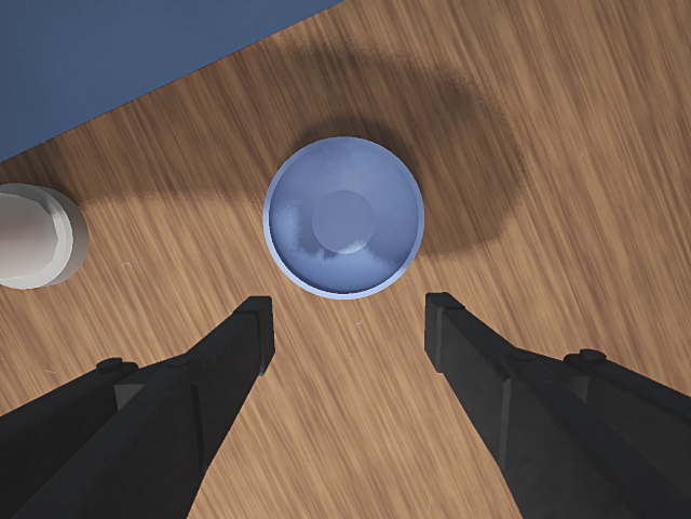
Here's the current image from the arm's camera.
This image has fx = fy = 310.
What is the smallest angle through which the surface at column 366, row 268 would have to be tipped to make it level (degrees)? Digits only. 42
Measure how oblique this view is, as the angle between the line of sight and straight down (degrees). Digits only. 4
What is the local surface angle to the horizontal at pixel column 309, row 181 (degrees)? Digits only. 41
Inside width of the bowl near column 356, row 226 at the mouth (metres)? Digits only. 0.118
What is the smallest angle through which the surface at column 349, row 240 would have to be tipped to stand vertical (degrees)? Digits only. 90
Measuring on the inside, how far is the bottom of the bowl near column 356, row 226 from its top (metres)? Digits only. 0.036
